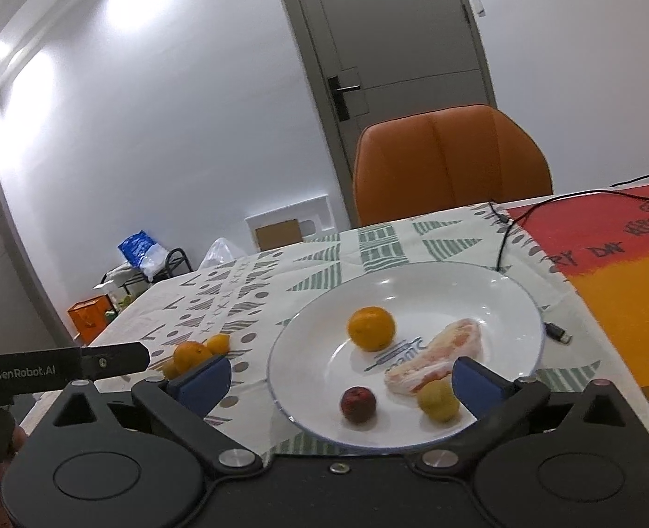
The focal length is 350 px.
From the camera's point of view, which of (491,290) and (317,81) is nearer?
(491,290)

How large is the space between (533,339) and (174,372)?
326mm

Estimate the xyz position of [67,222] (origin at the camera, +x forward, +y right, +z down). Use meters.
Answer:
(2.004, -1.871, -0.316)

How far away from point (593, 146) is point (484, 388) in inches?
44.54

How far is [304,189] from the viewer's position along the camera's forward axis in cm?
178.8

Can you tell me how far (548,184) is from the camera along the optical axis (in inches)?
26.46

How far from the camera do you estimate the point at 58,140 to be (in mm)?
1754

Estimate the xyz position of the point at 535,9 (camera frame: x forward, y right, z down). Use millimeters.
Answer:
(775, 702, -883)

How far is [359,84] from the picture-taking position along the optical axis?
153.2 centimetres

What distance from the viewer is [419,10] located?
1.330 meters

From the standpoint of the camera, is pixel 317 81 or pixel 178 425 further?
pixel 317 81

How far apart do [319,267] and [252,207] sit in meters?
1.465

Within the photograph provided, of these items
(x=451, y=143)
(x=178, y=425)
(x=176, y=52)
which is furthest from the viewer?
(x=176, y=52)

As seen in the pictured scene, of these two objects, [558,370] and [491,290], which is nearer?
[558,370]

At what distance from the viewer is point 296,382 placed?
0.820 ft

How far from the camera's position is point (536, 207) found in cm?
47.1

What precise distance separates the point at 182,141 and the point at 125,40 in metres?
0.794

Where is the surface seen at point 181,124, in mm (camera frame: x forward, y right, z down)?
(1690, -792, -771)

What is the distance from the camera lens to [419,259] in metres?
0.414

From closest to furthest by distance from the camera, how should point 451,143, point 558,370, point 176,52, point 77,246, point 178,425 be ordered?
point 178,425 → point 558,370 → point 451,143 → point 176,52 → point 77,246

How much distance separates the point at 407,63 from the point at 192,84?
1.117 metres

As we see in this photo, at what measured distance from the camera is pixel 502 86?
1.330 m

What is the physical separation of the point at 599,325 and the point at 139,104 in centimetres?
216.8
